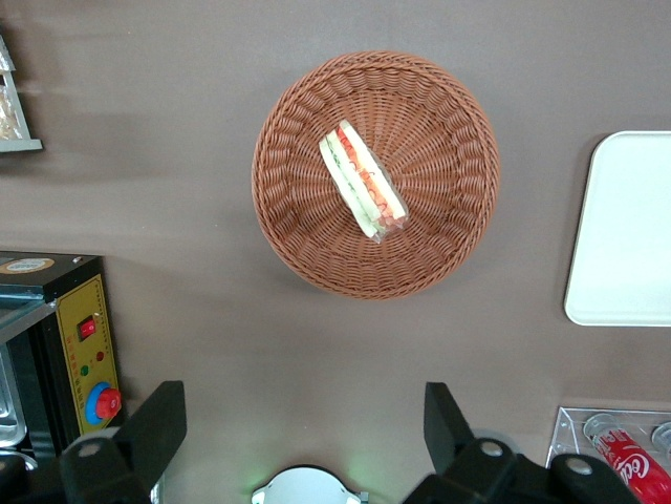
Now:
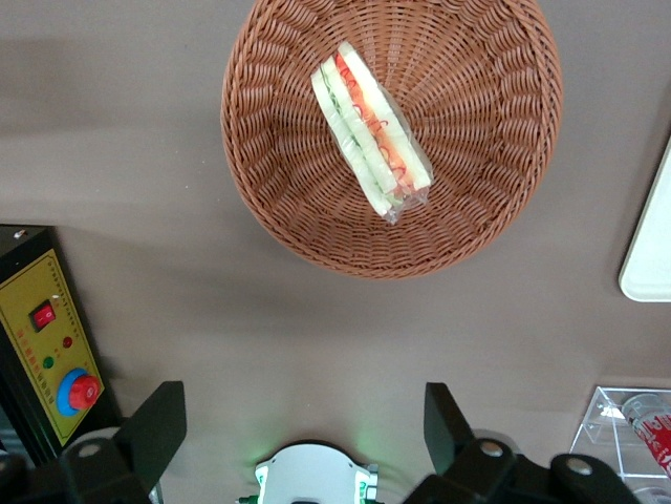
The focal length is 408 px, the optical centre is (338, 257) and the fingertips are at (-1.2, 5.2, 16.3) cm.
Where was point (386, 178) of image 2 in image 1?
[373, 210]
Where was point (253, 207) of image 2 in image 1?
[270, 238]
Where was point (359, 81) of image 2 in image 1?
[354, 145]
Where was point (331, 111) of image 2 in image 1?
[333, 166]
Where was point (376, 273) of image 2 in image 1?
[366, 294]
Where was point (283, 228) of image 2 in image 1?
[293, 256]
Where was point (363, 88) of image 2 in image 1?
[357, 150]
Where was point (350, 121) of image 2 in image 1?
[347, 173]
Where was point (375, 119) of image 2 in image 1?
[365, 171]
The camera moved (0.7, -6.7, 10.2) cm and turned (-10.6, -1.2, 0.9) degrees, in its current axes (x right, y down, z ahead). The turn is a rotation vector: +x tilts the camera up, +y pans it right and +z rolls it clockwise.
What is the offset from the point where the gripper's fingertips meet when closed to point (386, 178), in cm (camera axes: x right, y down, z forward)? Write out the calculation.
Same point in image 1: (373, 210)
Lens distortion: small
Corrected for the turn = (373, 210) rotated by (10.6, 1.2, -0.9) degrees = (382, 130)
Shift in y = 130 - 178 = -48 px
Pixels from centre = 130 - 257 = -127 px
Depth = (focal length * move down - pixels from centre * move ahead) / shift = (408 * (-6.7) - (-127) * 10.2) / (-48) = (-2733.6 - (-1295.4)) / (-48) = -1438.2 / (-48) = 30.0 cm
Right of the camera = (x - centre x) * depth / focal length = (386 - 338) * 30.0 / 408 = 3.5 cm
Down from the camera = (y - centre y) * depth / focal length = (178 - 257) * 30.0 / 408 = -5.8 cm
From the fingertips = (right, down, depth) - fingertips = (3.5, -5.8, 30.0) - (-1.2, 5.2, 16.3) = (4.7, -11.0, 13.7) cm
Between the fingers? no
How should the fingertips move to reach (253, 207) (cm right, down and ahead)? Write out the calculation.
Same point in image 1: (270, 238)
Lens distortion: small
Corrected for the turn = (270, 238) rotated by (10.6, 1.2, -0.9) degrees = (276, 162)
Shift in y = 162 - 207 = -45 px
Pixels from centre = 162 - 257 = -95 px
Depth = (focal length * move down - pixels from centre * move ahead) / shift = (408 * (-6.7) - (-95) * 10.2) / (-45) = (-2733.6 - (-969)) / (-45) = -1764.6 / (-45) = 39.2 cm
Right of the camera = (x - centre x) * depth / focal length = (253 - 338) * 39.2 / 408 = -8.2 cm
Down from the camera = (y - centre y) * depth / focal length = (207 - 257) * 39.2 / 408 = -4.8 cm
From the fingertips = (right, down, depth) - fingertips = (-8.2, -4.8, 39.2) - (-1.2, 5.2, 16.3) = (-7.0, -10.0, 22.9) cm
Between the fingers? no
